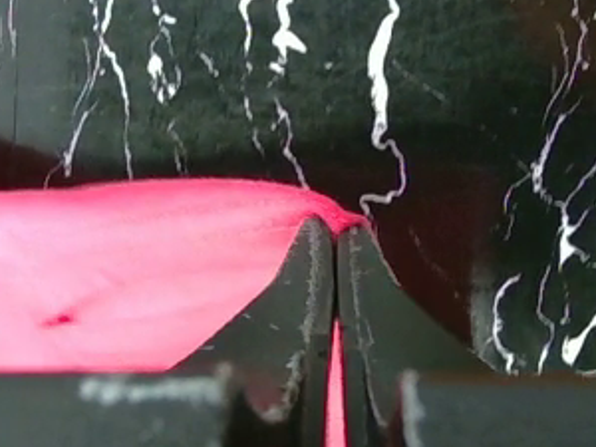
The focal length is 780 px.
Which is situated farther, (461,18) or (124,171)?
(124,171)

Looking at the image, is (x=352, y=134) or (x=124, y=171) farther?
(x=124, y=171)

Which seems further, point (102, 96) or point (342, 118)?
point (102, 96)

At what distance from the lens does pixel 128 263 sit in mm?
315

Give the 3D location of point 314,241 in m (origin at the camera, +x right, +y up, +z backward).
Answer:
(0.003, -0.003, -0.133)

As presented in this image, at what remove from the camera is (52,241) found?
32.1cm

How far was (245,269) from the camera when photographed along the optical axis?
0.298 m

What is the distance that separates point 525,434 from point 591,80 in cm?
24.8

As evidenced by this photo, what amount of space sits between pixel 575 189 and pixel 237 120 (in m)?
0.128

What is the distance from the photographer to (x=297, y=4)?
0.290 metres

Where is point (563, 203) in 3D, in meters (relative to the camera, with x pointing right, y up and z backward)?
(0.091, 0.007, -0.264)

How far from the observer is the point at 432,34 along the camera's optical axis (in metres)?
0.274

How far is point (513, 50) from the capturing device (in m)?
0.265

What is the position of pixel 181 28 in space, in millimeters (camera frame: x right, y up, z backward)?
(-46, 78, -307)

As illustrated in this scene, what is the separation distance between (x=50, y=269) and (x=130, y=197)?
0.048 metres

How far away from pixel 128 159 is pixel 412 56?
0.123 metres

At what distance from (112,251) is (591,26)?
199mm

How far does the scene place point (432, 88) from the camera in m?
0.276

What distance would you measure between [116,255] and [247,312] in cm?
22.3

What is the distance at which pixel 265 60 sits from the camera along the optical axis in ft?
0.972

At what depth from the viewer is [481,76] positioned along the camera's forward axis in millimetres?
269
